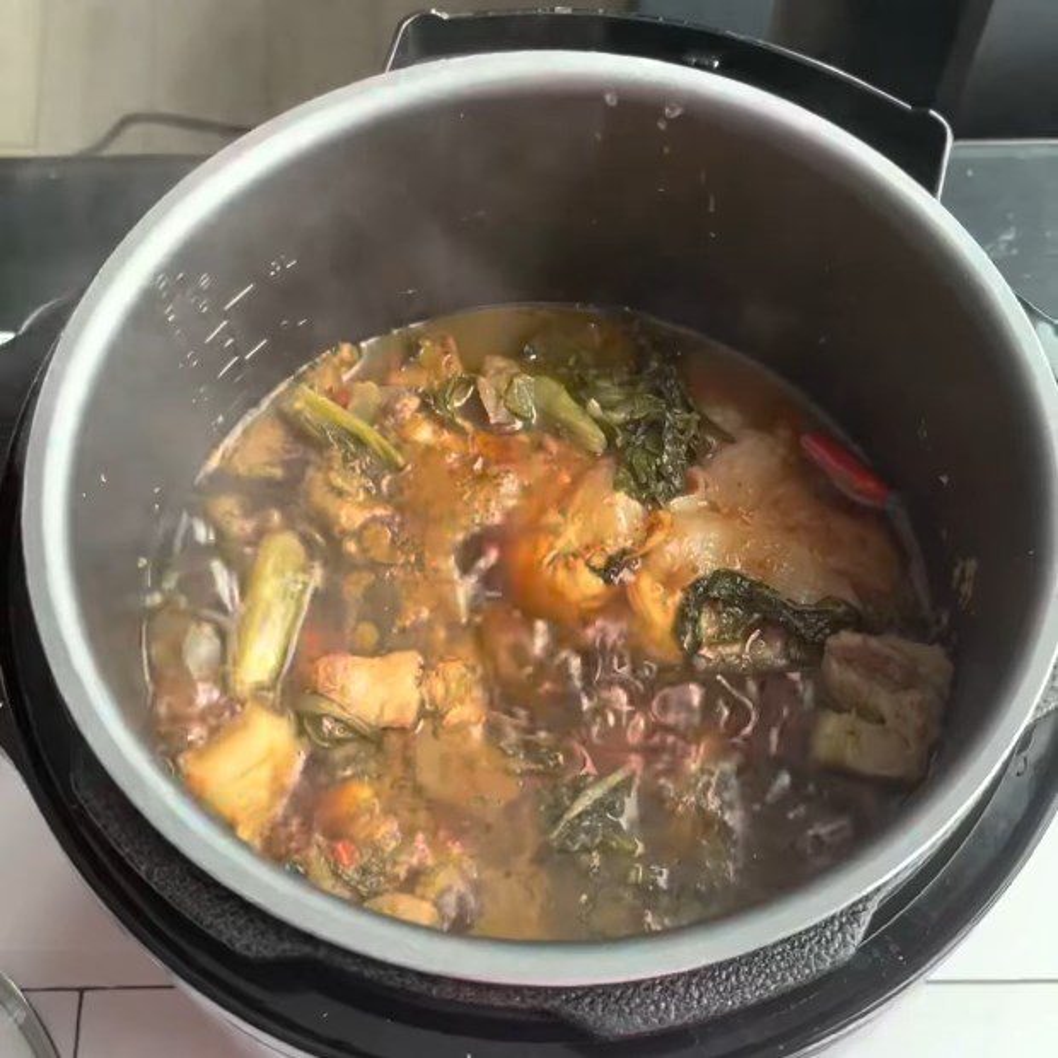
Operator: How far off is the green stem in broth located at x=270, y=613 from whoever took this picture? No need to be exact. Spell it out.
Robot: Fifty-one centimetres.
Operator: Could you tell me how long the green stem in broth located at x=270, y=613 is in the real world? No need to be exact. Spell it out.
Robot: Four centimetres.
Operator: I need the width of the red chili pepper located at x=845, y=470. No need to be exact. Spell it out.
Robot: One centimetre.
